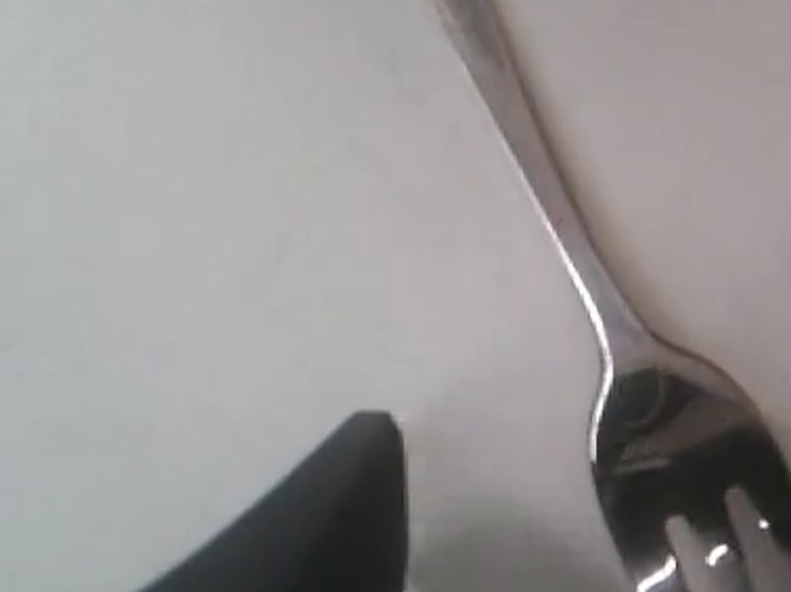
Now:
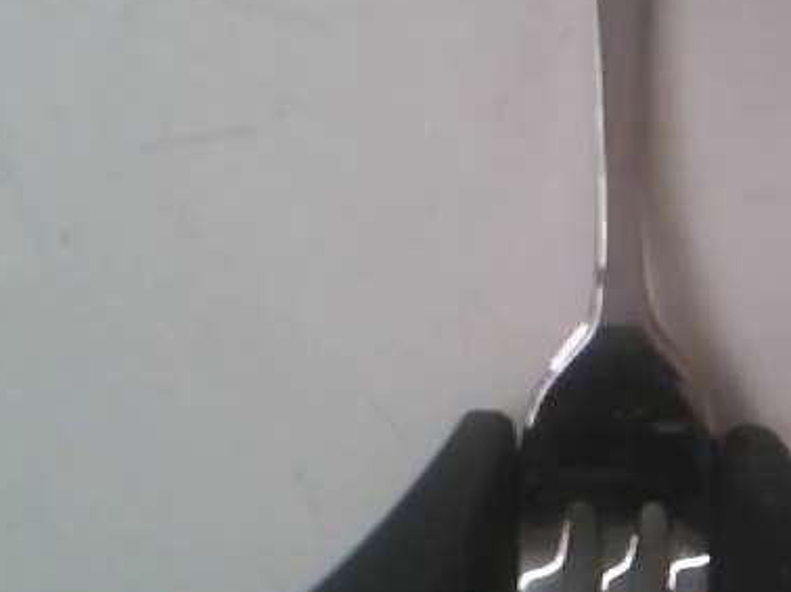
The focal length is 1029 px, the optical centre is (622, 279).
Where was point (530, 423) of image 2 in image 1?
moved
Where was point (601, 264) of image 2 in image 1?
moved
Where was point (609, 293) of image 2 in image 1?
moved
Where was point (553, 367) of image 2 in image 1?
moved
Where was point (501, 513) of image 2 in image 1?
on the gripper
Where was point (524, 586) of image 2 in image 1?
on the gripper
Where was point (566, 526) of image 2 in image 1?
moved
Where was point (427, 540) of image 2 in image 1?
on the gripper
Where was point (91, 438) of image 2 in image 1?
out of view
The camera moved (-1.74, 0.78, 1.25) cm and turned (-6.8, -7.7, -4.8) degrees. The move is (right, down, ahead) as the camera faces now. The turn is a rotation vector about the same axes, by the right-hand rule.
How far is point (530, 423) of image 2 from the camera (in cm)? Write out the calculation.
Match in image 1: it moved, so can't triangulate
Depth by eye ≈ 11.5 cm
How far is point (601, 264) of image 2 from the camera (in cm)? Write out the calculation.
Match in image 1: it moved, so can't triangulate
Depth by eye ≈ 11.9 cm
